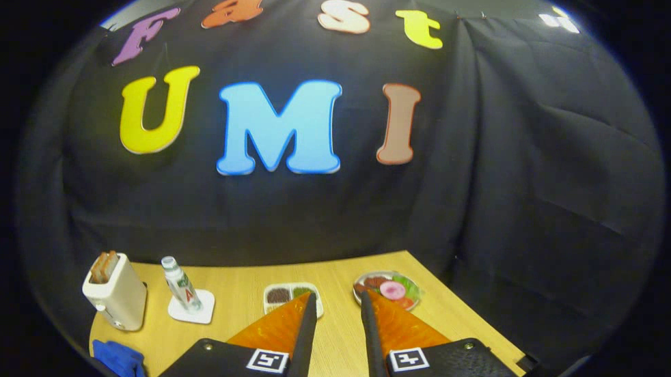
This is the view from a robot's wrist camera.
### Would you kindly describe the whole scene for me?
A gripper with two orange-tinted fingers reaches toward a light wooden table holding a white toaster, a bottle on a white square base, a small divided tray and a plate of colourful food items. Behind the table hangs a black cloth decorated with large colourful letters, and a blue cloth-like item lies at the table's left side.

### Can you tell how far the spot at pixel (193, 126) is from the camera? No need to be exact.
About 18 inches from the camera.

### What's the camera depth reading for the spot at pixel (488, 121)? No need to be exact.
23 inches.

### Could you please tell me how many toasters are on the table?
One toaster

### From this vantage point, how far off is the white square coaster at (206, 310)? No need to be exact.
Roughly 16 inches.

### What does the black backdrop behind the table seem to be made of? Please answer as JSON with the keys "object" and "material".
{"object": "black backdrop", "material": "fabric"}

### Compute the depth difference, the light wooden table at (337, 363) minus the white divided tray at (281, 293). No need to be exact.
Approximately -9 inches.

